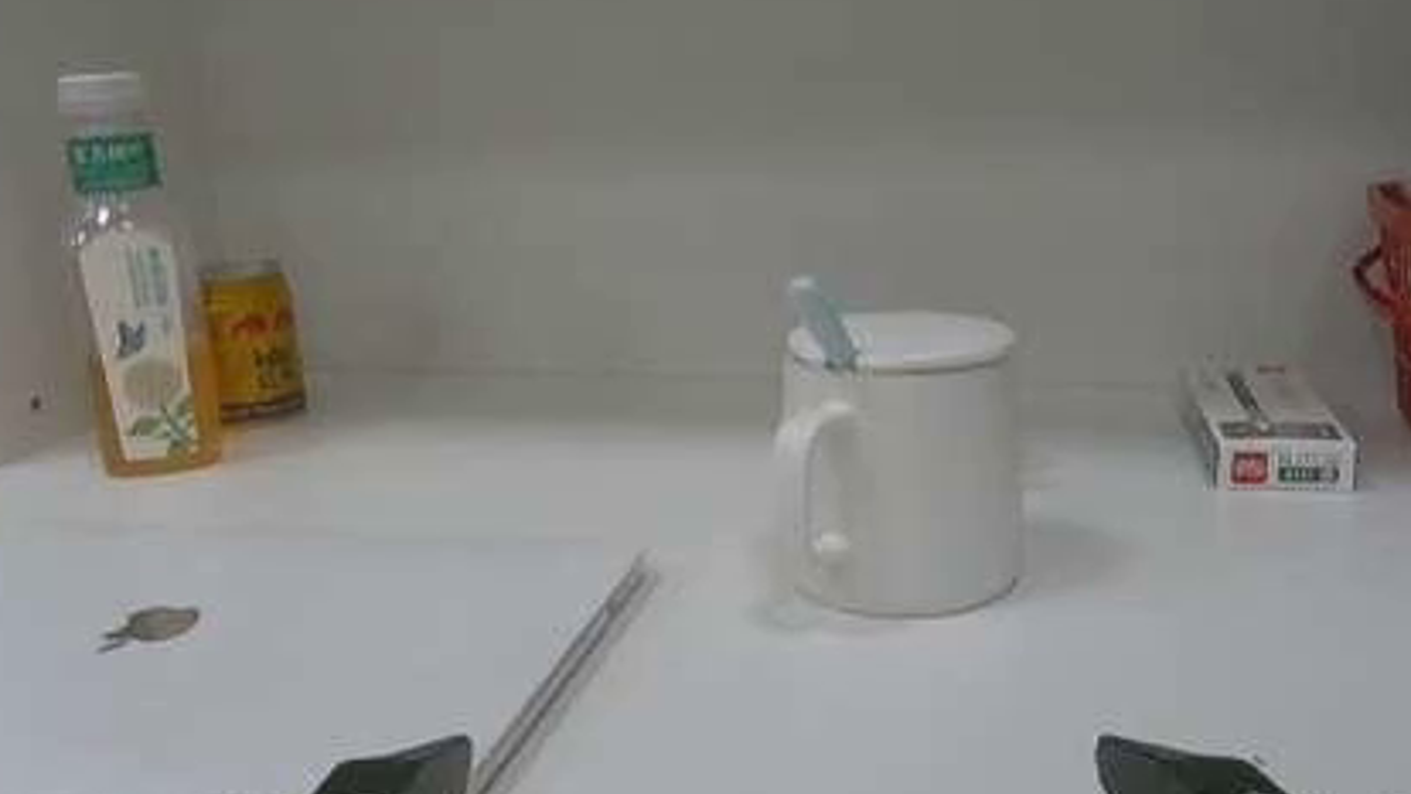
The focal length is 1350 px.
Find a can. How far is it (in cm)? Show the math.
Position in the image: (247, 298)
Edge pixels: (242, 265), (266, 413)
Span in pixels = √((266 − 242)² + (413 − 265)²) = 150 px
Real span ≈ 8.6 cm
Depth = focal length × real span ÷ span in pixels = 1350 × 8.6 ÷ 150 = 77.4 cm
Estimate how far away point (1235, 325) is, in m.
0.74
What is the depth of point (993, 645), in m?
0.46
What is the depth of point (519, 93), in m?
0.82
